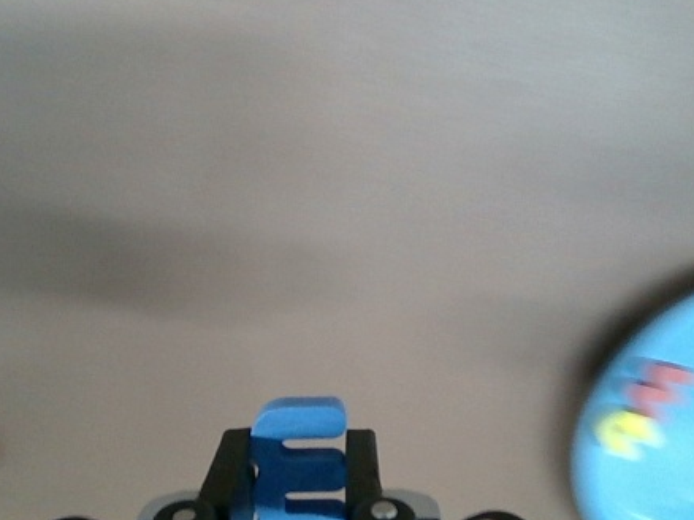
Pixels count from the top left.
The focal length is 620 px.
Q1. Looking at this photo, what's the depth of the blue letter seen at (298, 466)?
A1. Roughly 15.5 centimeters

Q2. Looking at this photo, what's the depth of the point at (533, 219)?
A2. Roughly 30.1 centimeters

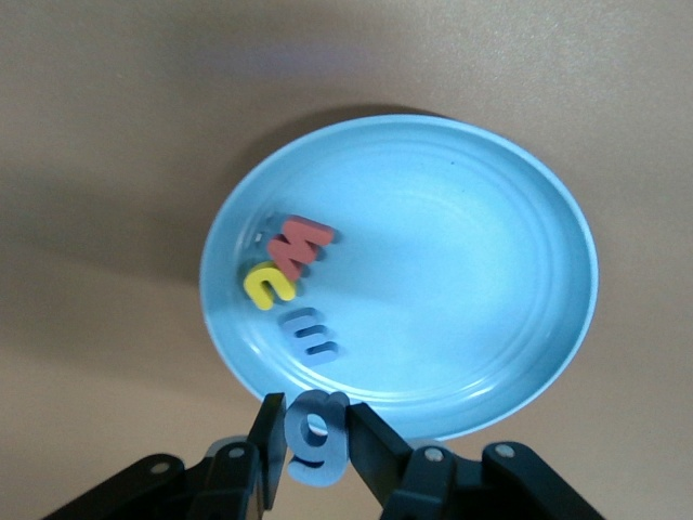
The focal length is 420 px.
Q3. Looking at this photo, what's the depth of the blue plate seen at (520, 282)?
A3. Roughly 21.9 centimeters

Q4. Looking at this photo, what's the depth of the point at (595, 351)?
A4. Roughly 24.7 centimeters

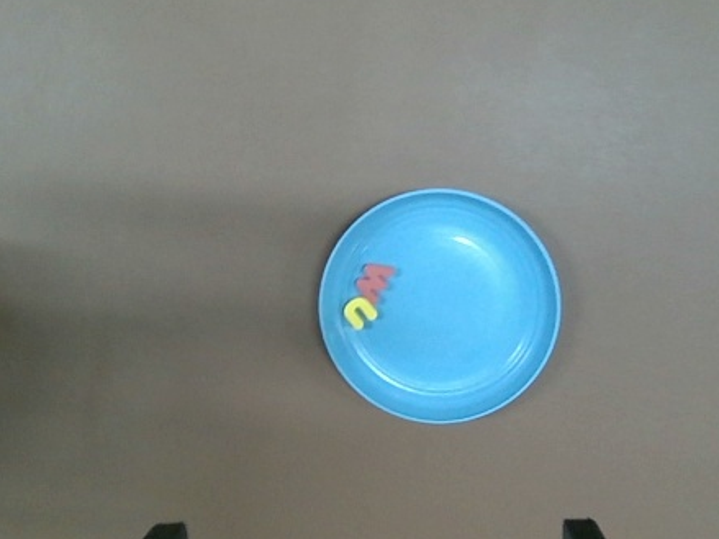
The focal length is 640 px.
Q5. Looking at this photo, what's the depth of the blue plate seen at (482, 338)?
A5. Roughly 53.0 centimeters

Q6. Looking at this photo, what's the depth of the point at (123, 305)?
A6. Roughly 57.6 centimeters

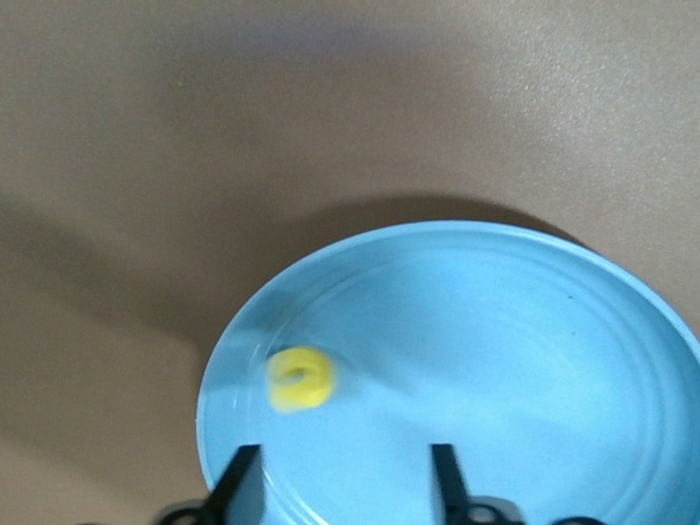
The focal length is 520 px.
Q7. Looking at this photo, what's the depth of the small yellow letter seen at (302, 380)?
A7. Roughly 20.4 centimeters

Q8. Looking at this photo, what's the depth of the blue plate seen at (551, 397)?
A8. Roughly 19.5 centimeters

